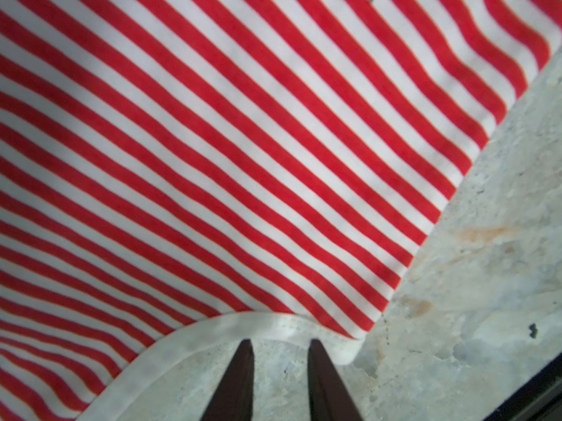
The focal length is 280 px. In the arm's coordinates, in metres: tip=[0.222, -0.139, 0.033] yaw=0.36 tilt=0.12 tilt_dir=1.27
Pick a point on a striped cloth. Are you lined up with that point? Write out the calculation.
Striped cloth: at (191, 130)
Spot straight below the gripper: (277, 296)
Gap right in the picture: about -0.027 m
Gap up in the picture: about 0.067 m
Picture right, in the arm's axes = (cos(yaw), sin(yaw)) = (cos(0.36), sin(0.36)) = (0.936, 0.352)
Picture up, in the arm's axes = (-sin(yaw), cos(yaw)) = (-0.352, 0.936)
Move = gap right * picture right + gap up * picture up = -0.027 * (0.936, 0.352) + 0.067 * (-0.352, 0.936) = (-0.049, 0.053) m
New position = tip + move = (0.222, -0.139) + (-0.049, 0.053) = (0.173, -0.086) m
Distance to move = sqrt((-0.049)^2 + 0.053^2) = 0.072 m
Lined up (within 0.02 m)? 0.072 >= 0.02, so no
